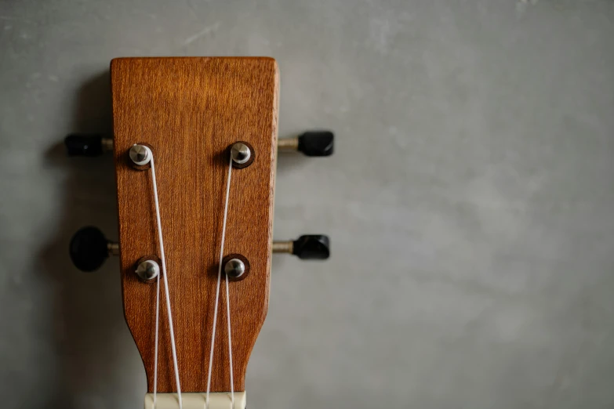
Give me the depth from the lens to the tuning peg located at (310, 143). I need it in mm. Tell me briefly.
Roughly 248 mm.

